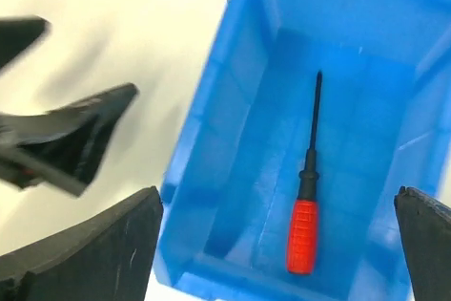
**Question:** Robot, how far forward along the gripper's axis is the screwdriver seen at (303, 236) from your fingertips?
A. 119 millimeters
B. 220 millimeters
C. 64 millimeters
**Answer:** C. 64 millimeters

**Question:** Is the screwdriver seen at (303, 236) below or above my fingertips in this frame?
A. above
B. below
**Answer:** B. below

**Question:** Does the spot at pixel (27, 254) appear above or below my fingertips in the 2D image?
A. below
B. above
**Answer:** A. below

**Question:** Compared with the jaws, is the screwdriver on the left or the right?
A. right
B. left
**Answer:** A. right

